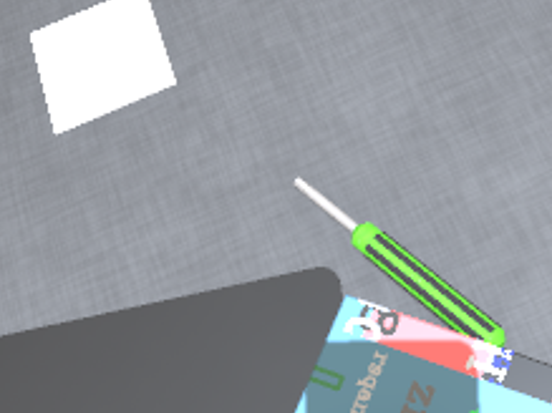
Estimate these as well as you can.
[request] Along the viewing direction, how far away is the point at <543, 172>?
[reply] 40 centimeters
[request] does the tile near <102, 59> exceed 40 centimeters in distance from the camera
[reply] Yes
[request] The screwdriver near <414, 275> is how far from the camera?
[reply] 39 centimeters
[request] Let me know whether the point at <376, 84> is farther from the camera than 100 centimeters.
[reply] No
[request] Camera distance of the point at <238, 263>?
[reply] 43 centimeters
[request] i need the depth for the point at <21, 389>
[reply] 43 centimeters
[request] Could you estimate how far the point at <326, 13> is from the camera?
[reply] 47 centimeters
